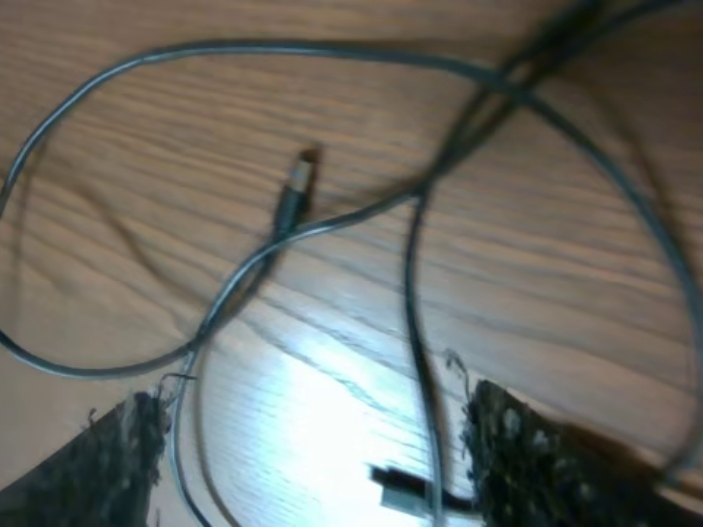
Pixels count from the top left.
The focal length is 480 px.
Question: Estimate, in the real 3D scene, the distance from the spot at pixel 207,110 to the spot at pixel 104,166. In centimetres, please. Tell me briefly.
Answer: roughly 6.6 centimetres

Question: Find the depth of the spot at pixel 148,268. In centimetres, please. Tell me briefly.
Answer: 23.1 centimetres, roughly.

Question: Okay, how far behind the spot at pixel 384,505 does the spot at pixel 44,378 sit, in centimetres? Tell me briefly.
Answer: Roughly 5.0 centimetres farther from the camera.

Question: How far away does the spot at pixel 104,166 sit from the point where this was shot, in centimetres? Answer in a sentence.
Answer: The depth is 22.8 centimetres.

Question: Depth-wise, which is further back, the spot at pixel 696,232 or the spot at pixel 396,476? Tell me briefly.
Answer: The spot at pixel 396,476, I'd say.

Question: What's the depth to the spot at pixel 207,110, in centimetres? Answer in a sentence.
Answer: I'd say 20.9 centimetres.

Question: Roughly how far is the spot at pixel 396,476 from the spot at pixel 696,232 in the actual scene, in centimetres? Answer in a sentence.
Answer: My estimate is 14.8 centimetres.

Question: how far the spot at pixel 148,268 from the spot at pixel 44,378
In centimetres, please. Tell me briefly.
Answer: roughly 10.8 centimetres

